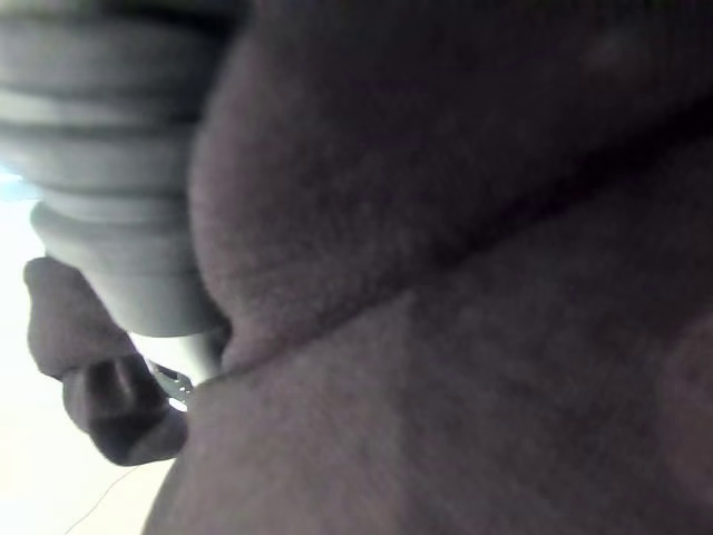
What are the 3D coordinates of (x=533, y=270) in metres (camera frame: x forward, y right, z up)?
(0.060, 0.033, 0.002)

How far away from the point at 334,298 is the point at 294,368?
0.017 metres

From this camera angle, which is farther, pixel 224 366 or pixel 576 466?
pixel 224 366

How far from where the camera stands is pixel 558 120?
5.3 cm

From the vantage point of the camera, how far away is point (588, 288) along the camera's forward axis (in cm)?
5.6

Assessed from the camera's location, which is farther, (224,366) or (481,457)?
(224,366)

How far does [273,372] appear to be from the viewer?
2.85 inches

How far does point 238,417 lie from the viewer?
0.071 meters

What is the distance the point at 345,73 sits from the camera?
0.051 meters

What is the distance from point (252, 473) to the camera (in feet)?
0.213

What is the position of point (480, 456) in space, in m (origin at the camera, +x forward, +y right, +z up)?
(0.050, 0.020, -0.026)

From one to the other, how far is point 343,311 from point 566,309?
0.039 meters

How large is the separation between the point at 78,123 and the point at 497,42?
68 mm

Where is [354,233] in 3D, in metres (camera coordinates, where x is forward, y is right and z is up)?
(0.062, 0.001, 0.009)

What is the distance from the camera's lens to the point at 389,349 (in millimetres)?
62

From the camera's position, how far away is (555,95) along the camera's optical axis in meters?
0.051

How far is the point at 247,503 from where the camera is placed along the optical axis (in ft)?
0.206

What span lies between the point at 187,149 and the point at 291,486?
0.064m

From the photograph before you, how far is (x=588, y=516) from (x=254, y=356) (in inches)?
2.47

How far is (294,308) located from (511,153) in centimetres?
4.8
